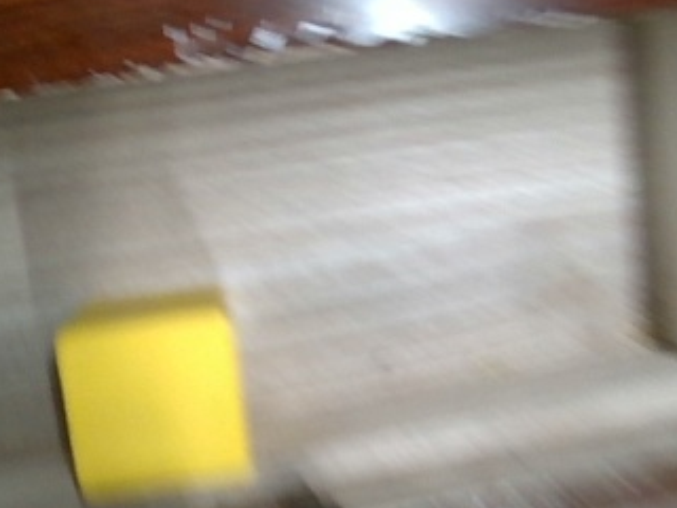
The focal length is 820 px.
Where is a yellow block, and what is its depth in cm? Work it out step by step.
Pixel: (151, 377)
Endpoints: (138, 299), (168, 489)
Apparent size = √((168 - 138)² + (489 - 299)²) = 192 px
Physical size ≈ 5.9 cm
Depth = focal length · physical size / apparent size = 820 · 5.9 / 192 = 25.2 cm
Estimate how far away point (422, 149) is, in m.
0.280
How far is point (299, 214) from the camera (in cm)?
27.9
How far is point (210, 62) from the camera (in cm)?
18.4
